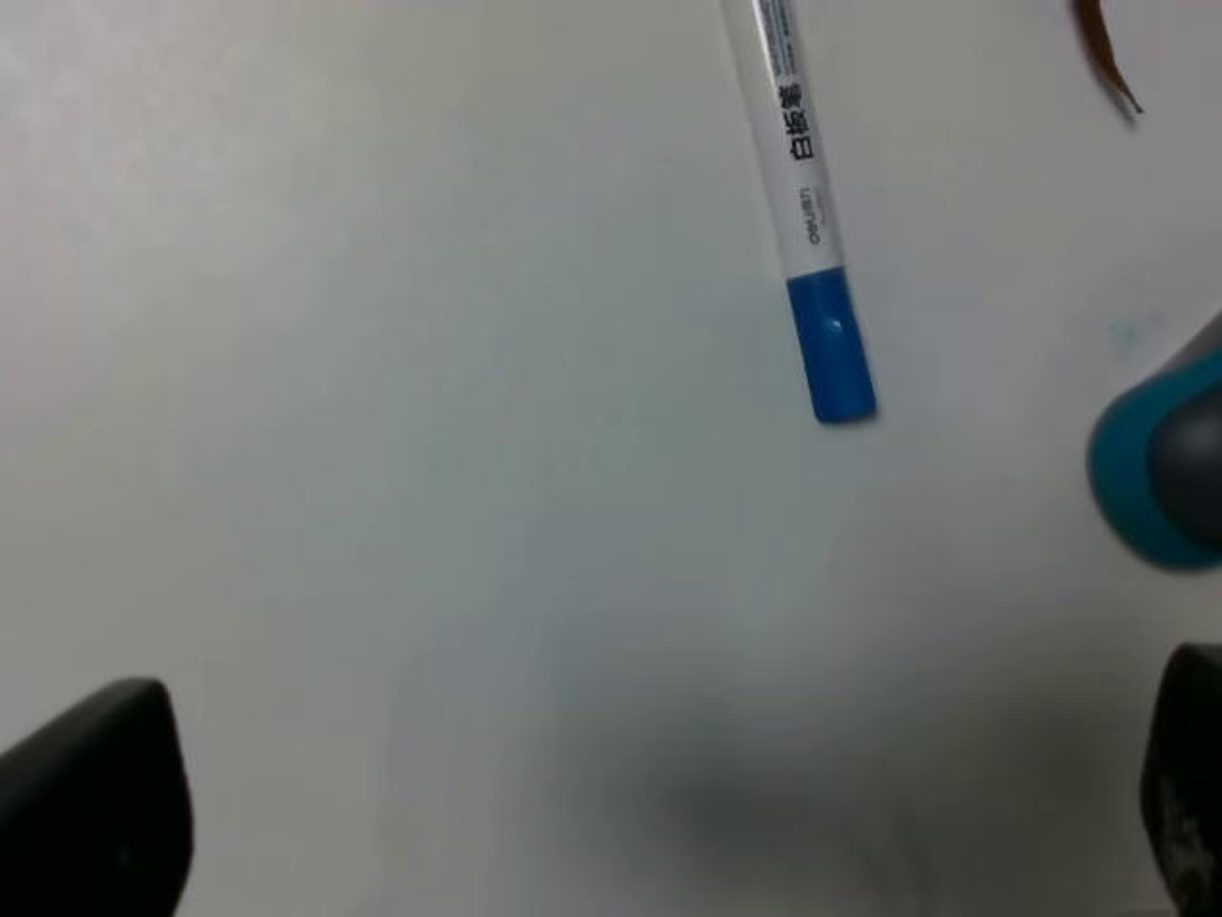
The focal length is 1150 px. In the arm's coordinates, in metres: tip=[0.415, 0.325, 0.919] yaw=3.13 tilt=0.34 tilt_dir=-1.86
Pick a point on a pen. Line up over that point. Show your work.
Pen: at (766, 42)
Spot straight below the gripper: (564, 523)
Error right in the image ~ 0.051 m
Error up in the image ~ 0.120 m
Image right, in the arm's axes = (cos(yaw), sin(yaw)) = (cos(3.13), sin(3.13)) = (-1.000, 0.012)
Image up, in the arm's axes = (-sin(yaw), cos(yaw)) = (-0.012, -1.000)
Move = error right * image right + error up * image up = 0.051 * (-1.000, 0.012) + 0.120 * (-0.012, -1.000) = (-0.052, -0.119) m
Goal = tip + move = (0.415, 0.325) + (-0.052, -0.119) = (0.363, 0.206) m
Length of the move = sqrt((-0.052)**2 + (-0.119)**2) = 0.130 m
Lined up before the move (within 0.02 m)? 0.130 >= 0.02, so no
